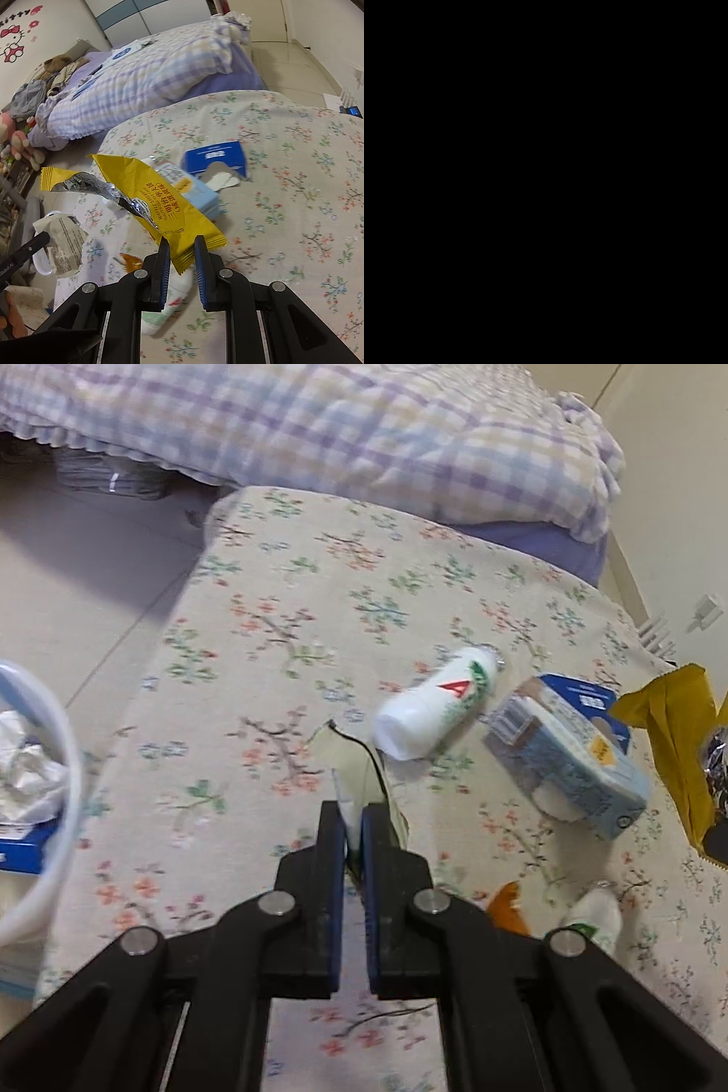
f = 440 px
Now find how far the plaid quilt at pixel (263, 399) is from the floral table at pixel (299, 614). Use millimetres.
329 mm.
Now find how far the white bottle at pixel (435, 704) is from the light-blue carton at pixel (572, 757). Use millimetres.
93 mm.
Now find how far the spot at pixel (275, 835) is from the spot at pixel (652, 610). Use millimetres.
1505 mm.
